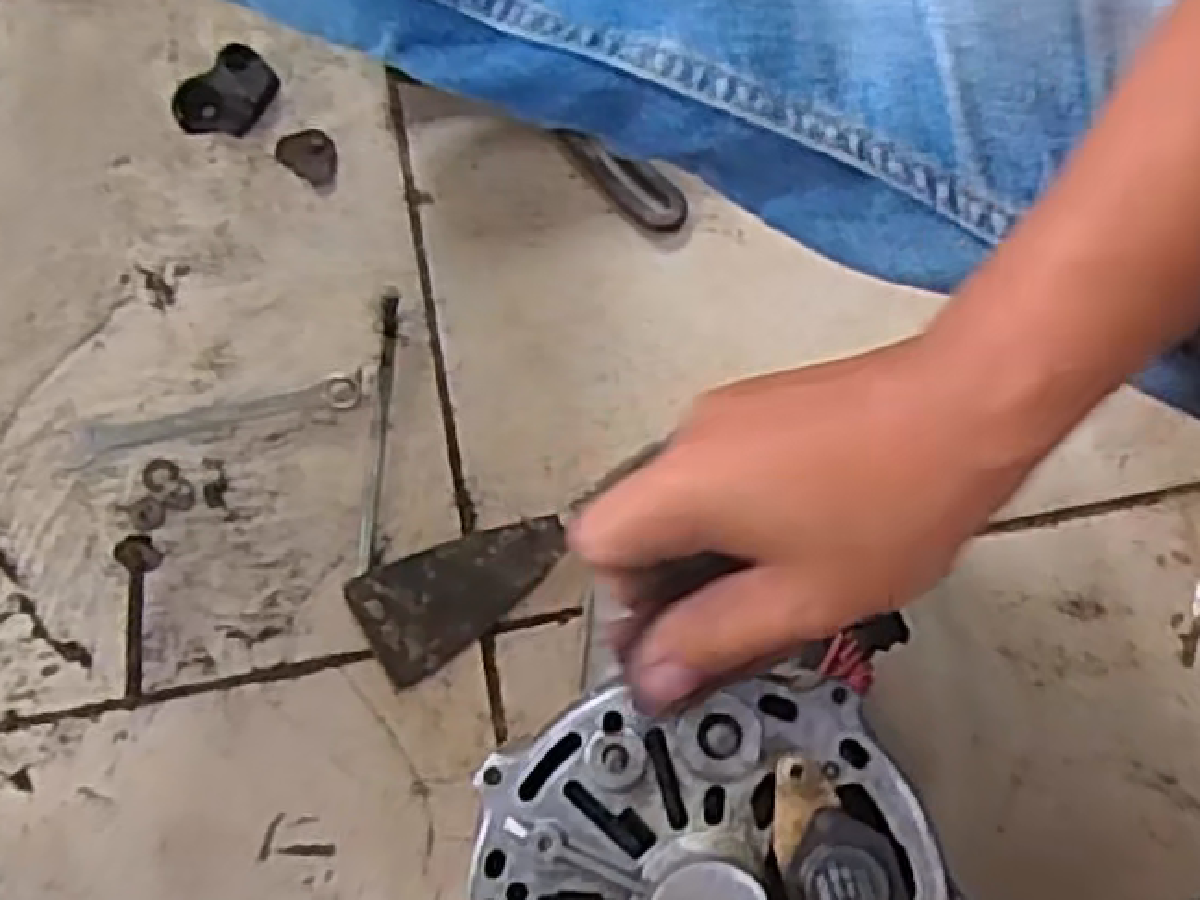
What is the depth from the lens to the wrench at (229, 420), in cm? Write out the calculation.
Opposite edges: (72, 448), (364, 386)
Physical size across the view ≈ 14.8 cm
Apparent size = √((364 − 72)² + (448 − 386)²) = 299 px
Focal length ≈ 1240 px
Distance = focal length × physical size / apparent size = 1240 × 14.8 / 299 = 61.4 cm
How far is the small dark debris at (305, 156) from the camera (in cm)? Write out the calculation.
Opposite edges: (274, 158), (338, 158)
Physical size across the view ≈ 3.4 cm
Apparent size = 338 − 274 = 64 px
Distance = focal length × physical size / apparent size = 1240 × 3.4 / 64 = 65.9 cm
